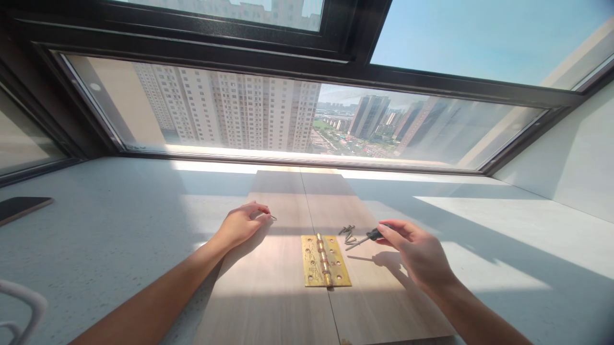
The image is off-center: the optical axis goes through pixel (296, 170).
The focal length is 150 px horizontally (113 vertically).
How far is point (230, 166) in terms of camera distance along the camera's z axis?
61.5 cm

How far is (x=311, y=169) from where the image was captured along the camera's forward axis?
2.031 ft

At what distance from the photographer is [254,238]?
0.298m

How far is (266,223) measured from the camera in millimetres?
324

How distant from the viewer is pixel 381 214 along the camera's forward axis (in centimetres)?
40.9

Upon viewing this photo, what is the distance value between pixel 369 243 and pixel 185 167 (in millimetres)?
666

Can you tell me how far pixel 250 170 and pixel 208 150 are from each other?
34.1cm

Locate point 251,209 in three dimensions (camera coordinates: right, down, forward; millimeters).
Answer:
(-93, 108, 310)

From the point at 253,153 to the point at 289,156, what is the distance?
0.190 metres

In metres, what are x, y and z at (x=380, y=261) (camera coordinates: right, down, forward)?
(0.155, 0.227, 0.279)

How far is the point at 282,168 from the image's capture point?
0.607m

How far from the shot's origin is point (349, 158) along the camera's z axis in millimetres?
905

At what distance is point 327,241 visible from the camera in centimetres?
30.3

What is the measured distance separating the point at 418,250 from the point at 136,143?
102.4cm

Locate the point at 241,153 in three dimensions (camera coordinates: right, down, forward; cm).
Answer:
(-28.4, -11.5, 77.0)

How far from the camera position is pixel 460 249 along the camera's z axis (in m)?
0.336
